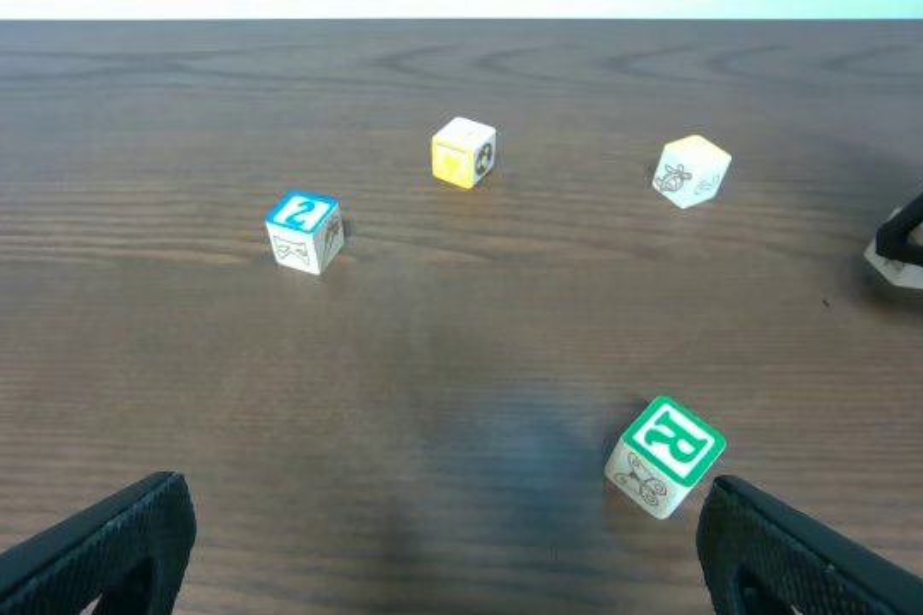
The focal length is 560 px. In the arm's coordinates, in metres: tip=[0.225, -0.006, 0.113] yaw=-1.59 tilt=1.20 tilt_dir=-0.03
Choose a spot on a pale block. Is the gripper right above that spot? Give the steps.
Pale block: at (306, 216)
Where the gripper would land: below the image
Offset right in the image: about -0.069 m
Offset up in the image: about 0.191 m
Image right, in the arm's axes = (cos(yaw), sin(yaw)) = (cos(-1.59), sin(-1.59)) = (-0.019, -1.000)
Image up, in the arm's axes = (-sin(yaw), cos(yaw)) = (1.000, -0.019)
Move = offset right * image right + offset up * image up = -0.069 * (-0.019, -1.000) + 0.191 * (1.000, -0.019) = (0.192, 0.065) m
New position = tip + move = (0.225, -0.006) + (0.192, 0.065) = (0.417, 0.059) m
Length of the move = sqrt(0.192^2 + 0.065^2) = 0.203 m
Lined up (within 0.02 m)? 0.203 >= 0.02, so no
